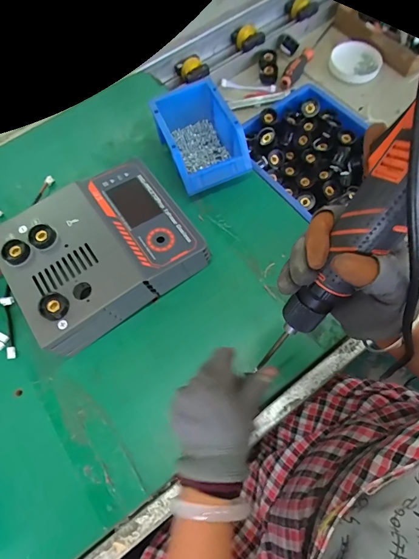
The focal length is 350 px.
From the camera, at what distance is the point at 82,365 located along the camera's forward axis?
1.482 ft

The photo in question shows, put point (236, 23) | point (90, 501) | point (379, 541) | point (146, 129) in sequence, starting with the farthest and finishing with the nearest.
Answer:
point (236, 23) > point (146, 129) > point (90, 501) > point (379, 541)

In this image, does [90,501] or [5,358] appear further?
[5,358]

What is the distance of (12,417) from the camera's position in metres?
0.430

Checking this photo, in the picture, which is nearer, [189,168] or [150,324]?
[150,324]

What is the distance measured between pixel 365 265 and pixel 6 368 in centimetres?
44.7

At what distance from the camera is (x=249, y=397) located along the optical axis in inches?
12.13

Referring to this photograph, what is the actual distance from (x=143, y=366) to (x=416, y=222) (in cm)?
35.8

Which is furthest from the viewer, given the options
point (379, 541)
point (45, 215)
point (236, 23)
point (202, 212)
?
point (236, 23)

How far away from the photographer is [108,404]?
429 millimetres

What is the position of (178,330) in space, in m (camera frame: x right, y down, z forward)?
(-0.041, 0.067, 0.460)

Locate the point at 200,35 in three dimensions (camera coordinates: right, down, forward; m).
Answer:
(-0.018, -0.469, 0.672)

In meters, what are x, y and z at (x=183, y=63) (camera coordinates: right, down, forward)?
(-0.051, -0.423, 0.685)

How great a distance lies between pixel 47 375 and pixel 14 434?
0.075 meters

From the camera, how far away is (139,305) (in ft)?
1.478

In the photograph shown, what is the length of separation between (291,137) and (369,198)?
0.415 meters

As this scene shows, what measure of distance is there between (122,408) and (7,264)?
22.5 centimetres

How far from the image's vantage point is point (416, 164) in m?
0.181

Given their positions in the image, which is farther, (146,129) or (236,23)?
(236,23)

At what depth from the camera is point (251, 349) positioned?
438mm

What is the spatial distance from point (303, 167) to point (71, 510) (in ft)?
1.844

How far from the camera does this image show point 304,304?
10.69 inches

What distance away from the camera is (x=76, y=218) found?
0.443 meters
